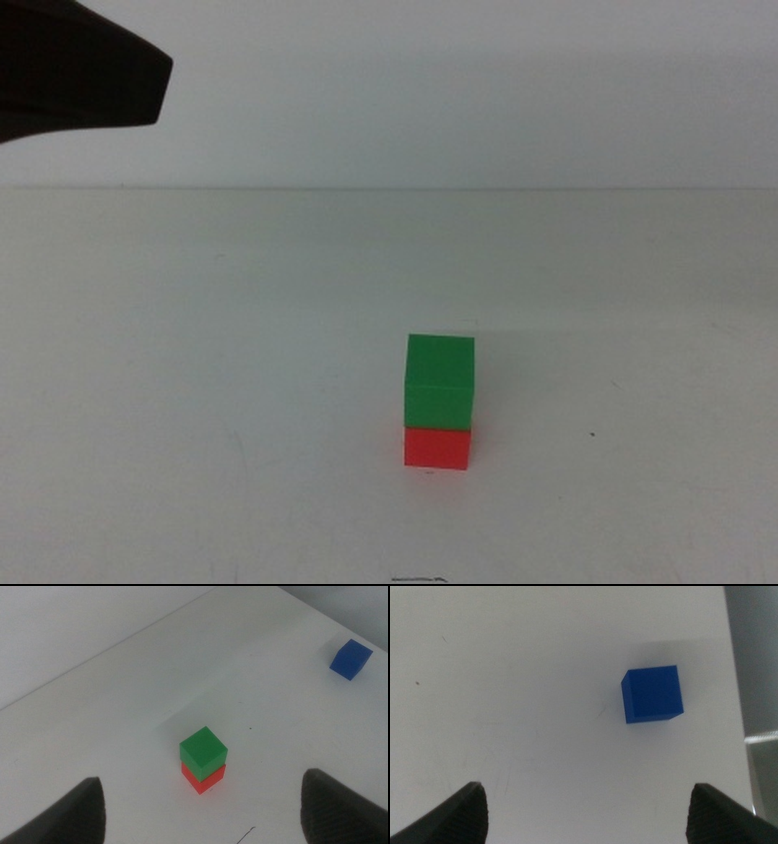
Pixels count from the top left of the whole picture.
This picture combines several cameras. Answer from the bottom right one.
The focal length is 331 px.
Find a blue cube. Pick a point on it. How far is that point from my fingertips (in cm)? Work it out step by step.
Where the fingertips would meet: at (589, 805), depth: about 11.9 cm
Blue cube: at (652, 693), depth: about 32.4 cm
Forward = object depth - fingertip depth = 32.4 - 11.9 = 20.5 cm
Right of the fingertips: about 7.3 cm
Down from the fingertips: about -5.4 cm
Distance = sqrt(forward^2 + right^2 + down^2) = sqrt(20.5^2 + 7.3^2 + (-5.4)^2) = 22.4 cm
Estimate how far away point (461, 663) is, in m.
0.385
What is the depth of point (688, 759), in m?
0.368
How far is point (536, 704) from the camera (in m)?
0.377
